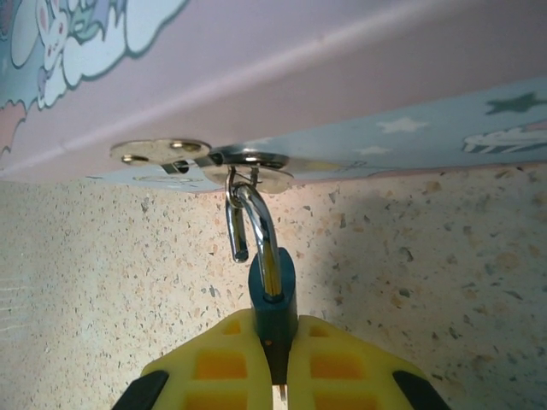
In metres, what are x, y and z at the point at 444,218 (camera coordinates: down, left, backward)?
(0.003, -0.044, -0.086)

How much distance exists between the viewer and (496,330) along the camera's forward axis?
77 mm

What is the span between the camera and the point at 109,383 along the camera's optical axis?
7.81 inches

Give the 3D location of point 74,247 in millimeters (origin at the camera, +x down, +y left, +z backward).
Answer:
(29, 150, -249)

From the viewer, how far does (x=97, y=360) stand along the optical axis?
0.21 m

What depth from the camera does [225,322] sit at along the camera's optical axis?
0.275ft

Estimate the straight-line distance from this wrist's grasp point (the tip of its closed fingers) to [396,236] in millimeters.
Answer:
42

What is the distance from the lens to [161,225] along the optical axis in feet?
0.57

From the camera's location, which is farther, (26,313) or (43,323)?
(26,313)

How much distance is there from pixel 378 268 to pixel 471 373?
1.31 inches

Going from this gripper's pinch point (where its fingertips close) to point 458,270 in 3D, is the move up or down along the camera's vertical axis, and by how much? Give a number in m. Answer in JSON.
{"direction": "up", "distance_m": 0.019}

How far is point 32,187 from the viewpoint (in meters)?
0.33

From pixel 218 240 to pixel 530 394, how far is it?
0.11 metres

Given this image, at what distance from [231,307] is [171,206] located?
0.208 ft

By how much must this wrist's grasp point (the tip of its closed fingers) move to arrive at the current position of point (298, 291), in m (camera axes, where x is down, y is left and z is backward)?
(-0.006, -0.007, -0.021)

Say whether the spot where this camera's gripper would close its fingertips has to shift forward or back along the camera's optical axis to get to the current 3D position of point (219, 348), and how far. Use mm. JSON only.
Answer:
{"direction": "back", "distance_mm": 21}

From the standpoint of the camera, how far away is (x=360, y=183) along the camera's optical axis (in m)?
0.10

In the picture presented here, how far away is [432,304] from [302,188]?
0.05m

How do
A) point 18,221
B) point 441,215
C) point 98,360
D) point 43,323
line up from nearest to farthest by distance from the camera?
point 441,215, point 98,360, point 43,323, point 18,221

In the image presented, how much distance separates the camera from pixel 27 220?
33.7 cm

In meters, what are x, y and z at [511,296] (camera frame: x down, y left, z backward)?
(0.020, -0.054, -0.076)

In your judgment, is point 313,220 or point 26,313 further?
point 26,313

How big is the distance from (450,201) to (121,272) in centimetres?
18.1

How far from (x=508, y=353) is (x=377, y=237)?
1.60 inches

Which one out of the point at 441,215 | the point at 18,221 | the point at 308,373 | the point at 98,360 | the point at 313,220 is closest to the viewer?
the point at 308,373

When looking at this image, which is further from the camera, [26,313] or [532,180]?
[26,313]

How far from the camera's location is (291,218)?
119mm
